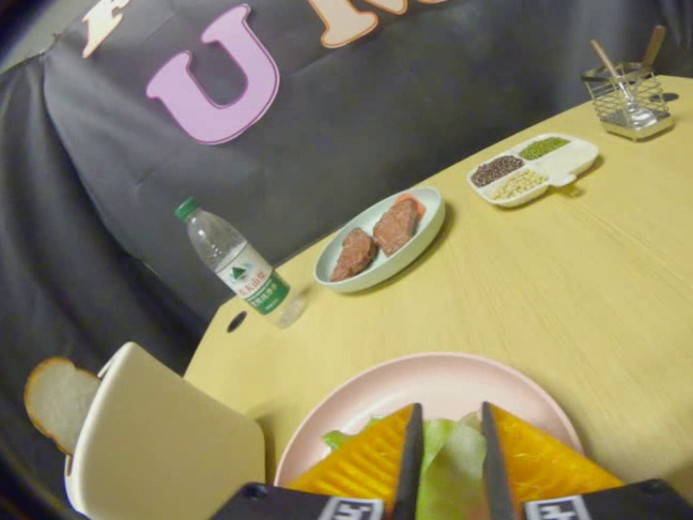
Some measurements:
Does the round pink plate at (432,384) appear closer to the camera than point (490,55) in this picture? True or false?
true
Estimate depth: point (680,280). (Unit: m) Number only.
0.151
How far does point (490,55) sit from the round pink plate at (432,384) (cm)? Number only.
69.6
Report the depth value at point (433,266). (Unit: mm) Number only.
376
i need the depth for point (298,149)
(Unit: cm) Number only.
72.1
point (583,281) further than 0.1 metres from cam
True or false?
true
